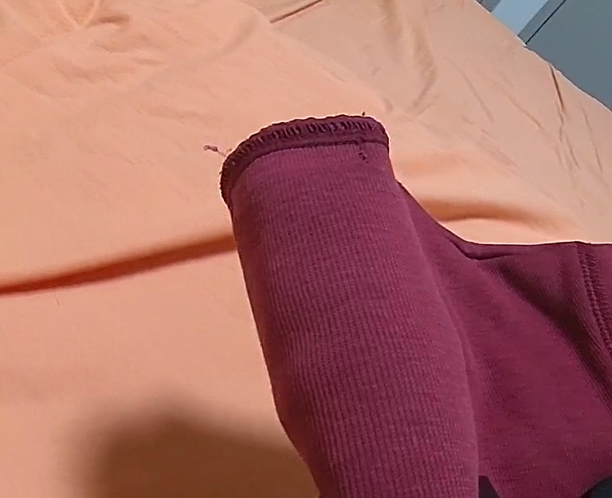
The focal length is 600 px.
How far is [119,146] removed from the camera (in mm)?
404

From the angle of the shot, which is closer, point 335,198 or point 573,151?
point 335,198

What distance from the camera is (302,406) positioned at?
123mm

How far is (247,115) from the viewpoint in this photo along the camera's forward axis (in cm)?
48.2

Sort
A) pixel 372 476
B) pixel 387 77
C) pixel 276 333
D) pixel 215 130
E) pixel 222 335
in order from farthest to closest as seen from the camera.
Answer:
pixel 387 77, pixel 215 130, pixel 222 335, pixel 276 333, pixel 372 476

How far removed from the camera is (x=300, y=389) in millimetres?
124

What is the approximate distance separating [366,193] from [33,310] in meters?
0.216

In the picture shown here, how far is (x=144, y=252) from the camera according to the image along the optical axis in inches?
13.22

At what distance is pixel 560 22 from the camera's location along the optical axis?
2360 millimetres

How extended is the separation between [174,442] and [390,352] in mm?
184

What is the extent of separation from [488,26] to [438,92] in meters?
0.489

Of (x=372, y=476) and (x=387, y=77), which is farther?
(x=387, y=77)

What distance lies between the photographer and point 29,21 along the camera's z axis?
44.8cm

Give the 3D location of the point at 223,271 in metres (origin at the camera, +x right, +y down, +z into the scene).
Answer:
(-0.050, 0.013, 0.360)

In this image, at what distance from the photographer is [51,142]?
15.06 inches

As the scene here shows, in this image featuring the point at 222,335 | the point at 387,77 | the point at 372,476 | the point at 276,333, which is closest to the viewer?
the point at 372,476

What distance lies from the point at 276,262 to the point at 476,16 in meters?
1.365

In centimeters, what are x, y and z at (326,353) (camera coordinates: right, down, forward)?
(0.4, 2.2, 12.4)

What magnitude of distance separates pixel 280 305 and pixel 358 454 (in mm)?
38

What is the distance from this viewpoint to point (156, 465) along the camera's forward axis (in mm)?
259

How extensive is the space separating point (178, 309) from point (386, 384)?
0.224m

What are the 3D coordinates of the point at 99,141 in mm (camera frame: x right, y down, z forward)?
(-147, -79, 400)
